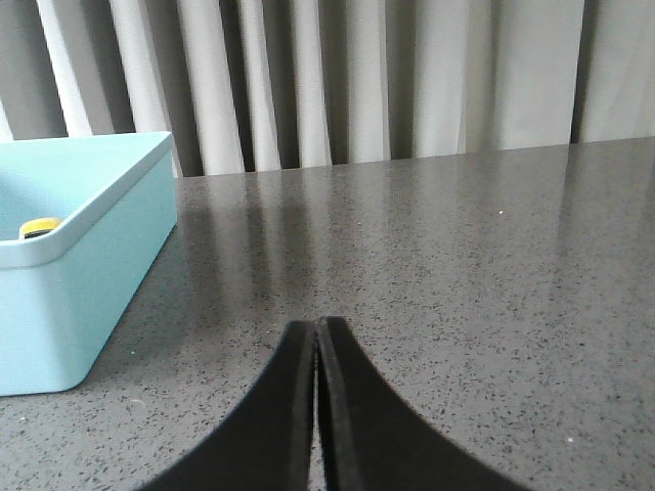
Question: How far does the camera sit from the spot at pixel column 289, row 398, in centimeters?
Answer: 7.9

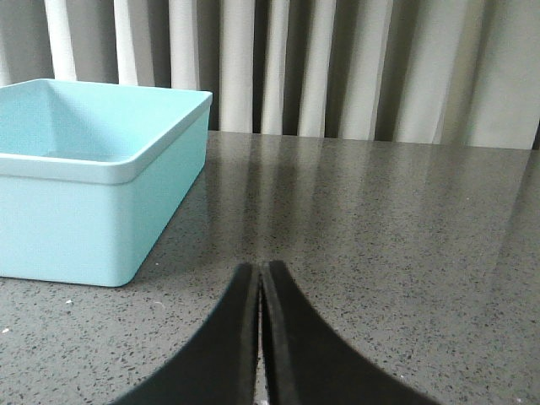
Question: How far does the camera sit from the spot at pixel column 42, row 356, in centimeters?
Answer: 25.6

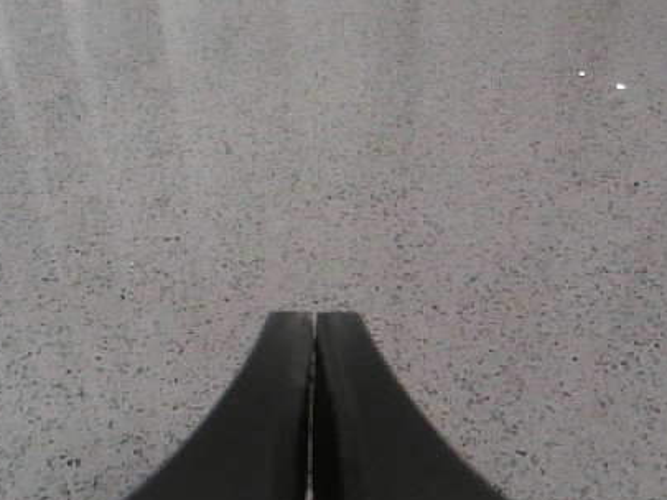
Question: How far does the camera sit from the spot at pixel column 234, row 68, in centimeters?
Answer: 57.8

